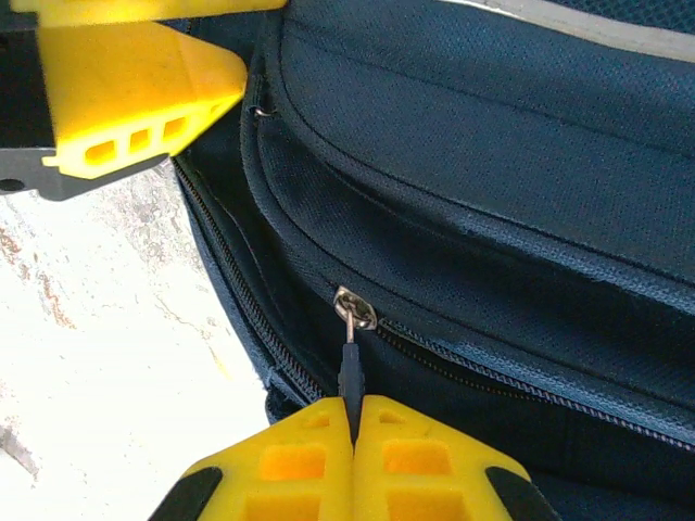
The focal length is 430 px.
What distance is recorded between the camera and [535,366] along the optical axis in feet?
0.289

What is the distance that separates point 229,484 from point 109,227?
190 mm

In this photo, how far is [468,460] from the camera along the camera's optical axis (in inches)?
2.57

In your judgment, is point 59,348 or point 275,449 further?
point 59,348

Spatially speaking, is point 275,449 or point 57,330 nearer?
point 275,449

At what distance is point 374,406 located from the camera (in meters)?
0.085

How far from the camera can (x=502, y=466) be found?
0.064 m

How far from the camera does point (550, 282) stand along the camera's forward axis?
0.310 ft

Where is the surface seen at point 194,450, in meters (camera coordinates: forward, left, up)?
(0.194, 0.071, -0.088)

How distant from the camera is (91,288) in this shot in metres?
0.211

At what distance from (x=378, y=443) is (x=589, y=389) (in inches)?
1.79

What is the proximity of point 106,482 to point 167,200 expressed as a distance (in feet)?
0.456

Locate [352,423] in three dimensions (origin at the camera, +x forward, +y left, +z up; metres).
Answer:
(0.081, -0.001, -0.031)

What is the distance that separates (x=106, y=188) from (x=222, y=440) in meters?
0.137

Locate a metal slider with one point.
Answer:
(355, 307)

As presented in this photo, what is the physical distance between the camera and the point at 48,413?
8.31 inches

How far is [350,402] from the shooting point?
0.285 feet
